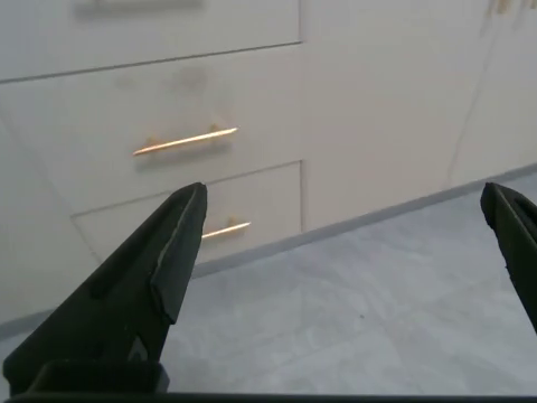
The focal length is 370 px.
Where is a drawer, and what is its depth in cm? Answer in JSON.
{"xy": [86, 118], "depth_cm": 49.6}
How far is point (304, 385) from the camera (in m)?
0.719
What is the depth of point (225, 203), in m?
0.695
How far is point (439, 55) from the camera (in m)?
0.687
